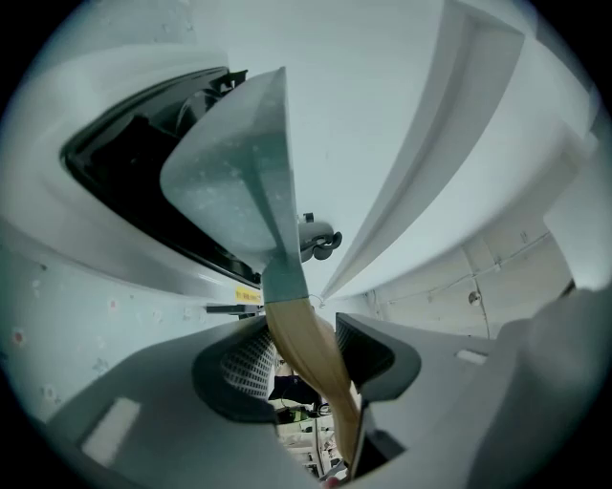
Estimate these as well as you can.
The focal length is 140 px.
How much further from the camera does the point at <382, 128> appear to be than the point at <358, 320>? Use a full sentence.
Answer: The difference in camera distance, the point at <382, 128> minus the point at <358, 320>, is 28.0 centimetres.
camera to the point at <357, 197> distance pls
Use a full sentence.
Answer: The picture puts the point at <357, 197> at a depth of 65.6 centimetres.
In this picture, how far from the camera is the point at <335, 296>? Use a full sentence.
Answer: The range from the camera to the point at <335, 296> is 348.3 centimetres.
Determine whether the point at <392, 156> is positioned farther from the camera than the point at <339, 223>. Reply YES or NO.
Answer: NO
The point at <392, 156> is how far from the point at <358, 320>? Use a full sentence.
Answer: From the point at <358, 320> to the point at <392, 156> it is 62.9 centimetres.
